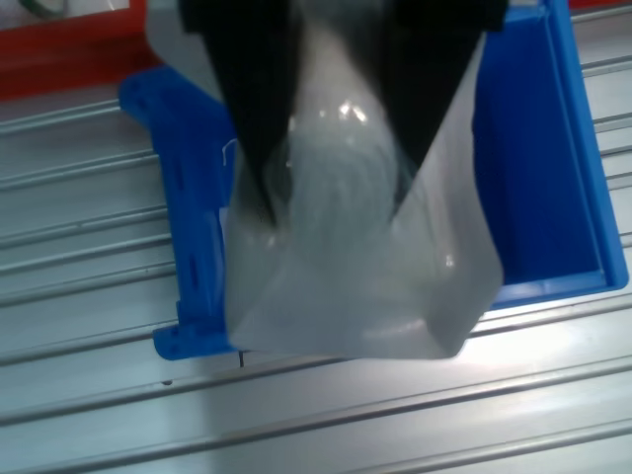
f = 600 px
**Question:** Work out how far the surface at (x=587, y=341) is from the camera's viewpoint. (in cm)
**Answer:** The surface at (x=587, y=341) sits about 40.5 cm away.

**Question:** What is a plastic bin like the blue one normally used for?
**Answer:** It is normally used for storing and sorting small items or parts.

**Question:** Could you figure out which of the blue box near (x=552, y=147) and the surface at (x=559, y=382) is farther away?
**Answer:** The surface at (x=559, y=382) is more distant.

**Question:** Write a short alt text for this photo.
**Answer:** A gripper holds a translucent, pale item above an open container on a ridged metallic surface.

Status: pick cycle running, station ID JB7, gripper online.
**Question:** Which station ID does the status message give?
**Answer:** The station ID is JB7.

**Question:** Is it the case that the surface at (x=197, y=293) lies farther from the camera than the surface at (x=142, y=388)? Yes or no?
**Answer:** No.

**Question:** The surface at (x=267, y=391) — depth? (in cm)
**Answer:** It's 41.0 cm away.

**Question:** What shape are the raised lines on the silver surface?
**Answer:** Long and straight

